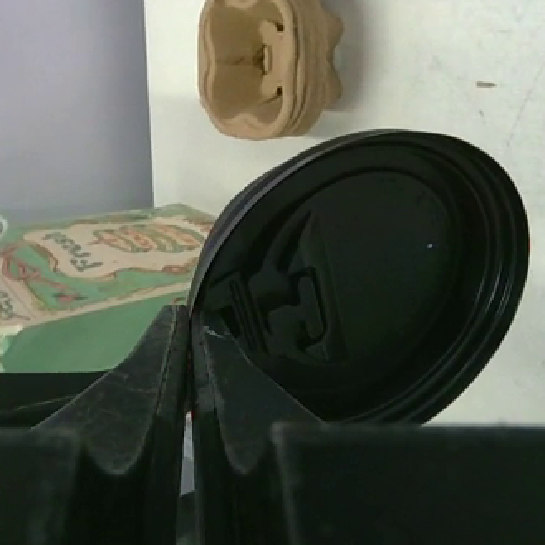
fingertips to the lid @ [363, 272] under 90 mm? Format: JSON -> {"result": true}
